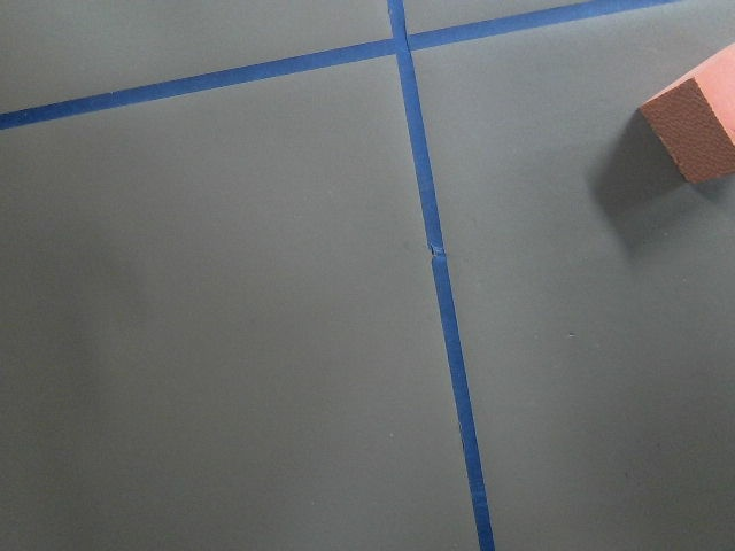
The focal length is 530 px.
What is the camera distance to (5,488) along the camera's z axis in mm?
363

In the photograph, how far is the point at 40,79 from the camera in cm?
34.5

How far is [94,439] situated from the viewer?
0.359 m

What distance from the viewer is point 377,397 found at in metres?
0.354

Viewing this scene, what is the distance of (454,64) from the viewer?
1.113 ft

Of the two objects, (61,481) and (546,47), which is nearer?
(546,47)

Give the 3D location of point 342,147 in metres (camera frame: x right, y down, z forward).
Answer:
(-0.016, -0.084, 0.344)

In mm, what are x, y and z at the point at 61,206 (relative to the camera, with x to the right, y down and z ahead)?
(-201, -48, 350)

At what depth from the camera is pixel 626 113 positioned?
33.9cm

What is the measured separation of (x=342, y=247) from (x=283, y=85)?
11.0cm

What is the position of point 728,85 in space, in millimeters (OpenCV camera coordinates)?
(190, -102, 280)

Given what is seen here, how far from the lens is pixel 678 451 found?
0.352m

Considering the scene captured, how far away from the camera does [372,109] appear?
34.2 centimetres

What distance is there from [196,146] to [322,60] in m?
0.098

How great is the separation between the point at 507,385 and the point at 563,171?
14.3 centimetres

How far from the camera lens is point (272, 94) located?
343 mm

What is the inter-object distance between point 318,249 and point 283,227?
0.089ft

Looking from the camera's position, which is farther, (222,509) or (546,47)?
(222,509)

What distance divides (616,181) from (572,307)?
0.085m

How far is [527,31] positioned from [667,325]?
209mm
